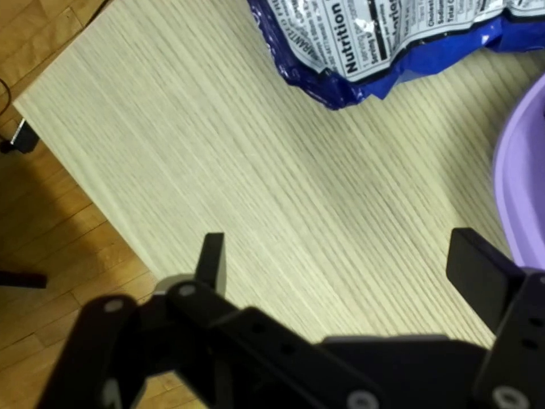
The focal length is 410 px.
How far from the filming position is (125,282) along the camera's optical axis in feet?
3.768

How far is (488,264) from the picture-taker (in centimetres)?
13.1

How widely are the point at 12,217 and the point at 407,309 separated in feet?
3.928

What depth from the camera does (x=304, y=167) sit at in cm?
23.6

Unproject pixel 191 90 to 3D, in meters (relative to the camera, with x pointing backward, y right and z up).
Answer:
(-0.231, -0.046, 0.064)

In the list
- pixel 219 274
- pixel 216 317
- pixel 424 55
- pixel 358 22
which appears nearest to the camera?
pixel 216 317

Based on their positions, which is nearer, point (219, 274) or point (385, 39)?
point (219, 274)

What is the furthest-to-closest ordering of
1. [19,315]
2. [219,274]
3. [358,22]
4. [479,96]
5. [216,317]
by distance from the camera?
1. [19,315]
2. [479,96]
3. [358,22]
4. [219,274]
5. [216,317]

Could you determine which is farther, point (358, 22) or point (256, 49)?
point (256, 49)

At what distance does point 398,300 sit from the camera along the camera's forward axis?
253 millimetres

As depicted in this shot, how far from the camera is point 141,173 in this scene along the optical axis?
0.251 metres

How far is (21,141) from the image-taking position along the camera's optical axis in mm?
1038

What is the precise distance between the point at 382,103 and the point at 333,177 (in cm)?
4.7

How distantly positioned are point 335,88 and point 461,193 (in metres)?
0.102

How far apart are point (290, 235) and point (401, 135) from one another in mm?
85

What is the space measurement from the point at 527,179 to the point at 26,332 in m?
1.425

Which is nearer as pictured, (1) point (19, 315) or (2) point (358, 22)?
(2) point (358, 22)

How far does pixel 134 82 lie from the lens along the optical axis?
23.4cm

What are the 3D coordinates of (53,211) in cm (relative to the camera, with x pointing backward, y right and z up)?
(-111.3, -59.9, -1.8)

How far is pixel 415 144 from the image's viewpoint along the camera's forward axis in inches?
8.81

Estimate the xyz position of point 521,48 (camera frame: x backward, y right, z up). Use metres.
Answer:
(-0.181, 0.107, 0.067)

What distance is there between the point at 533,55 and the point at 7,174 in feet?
4.036

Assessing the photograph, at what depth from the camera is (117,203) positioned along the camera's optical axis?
0.851 feet
